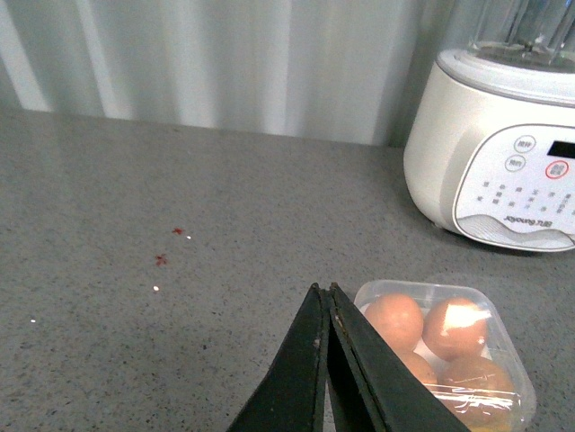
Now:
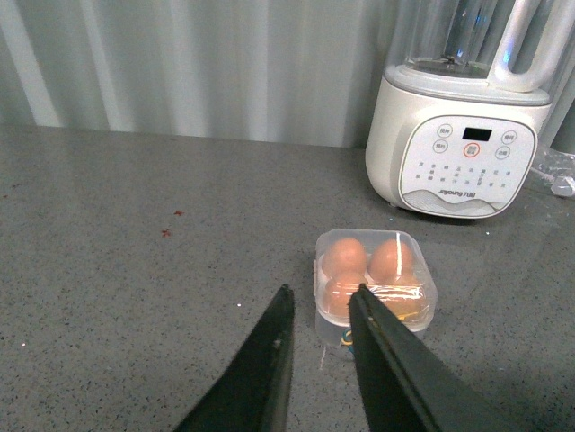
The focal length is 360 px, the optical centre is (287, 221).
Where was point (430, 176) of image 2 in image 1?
[496, 200]
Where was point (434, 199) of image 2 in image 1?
[497, 226]
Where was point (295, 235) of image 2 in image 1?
[320, 266]
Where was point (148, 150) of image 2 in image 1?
[147, 144]
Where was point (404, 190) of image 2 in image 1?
[459, 214]
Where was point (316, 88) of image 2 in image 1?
[345, 76]
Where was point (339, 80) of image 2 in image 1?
[373, 67]
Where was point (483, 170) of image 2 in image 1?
[568, 195]
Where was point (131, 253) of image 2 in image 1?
[116, 288]
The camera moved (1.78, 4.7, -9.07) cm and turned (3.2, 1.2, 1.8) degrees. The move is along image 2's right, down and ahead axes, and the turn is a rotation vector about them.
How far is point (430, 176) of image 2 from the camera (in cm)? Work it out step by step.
Same point in image 1: (496, 200)
Lens distortion: small
With the camera's turn undone = (496, 200) rotated by (-3.2, -1.2, -1.8) degrees = (485, 214)
Disparity in x = 485 - 430 = 55 px
Pixels from centre = 485 - 287 = 198 px
Depth = (focal length * move right - pixels from centre * move ahead) / disparity = (360 * 1.78 - 198 * (-9.07)) / 55 = (640.8 - (-1795.86)) / 55 = 2436.66 / 55 = 44.3 cm
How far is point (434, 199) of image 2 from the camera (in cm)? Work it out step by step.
Same point in image 1: (497, 226)
Lens distortion: small
With the camera's turn undone = (497, 226) rotated by (-3.2, -1.2, -1.8) degrees = (488, 240)
Disparity in x = 488 - 434 = 54 px
Pixels from centre = 488 - 287 = 201 px
Depth = (focal length * move right - pixels from centre * move ahead) / disparity = (360 * 1.78 - 201 * (-9.07)) / 54 = (640.8 - (-1823.07)) / 54 = 2463.87 / 54 = 45.6 cm
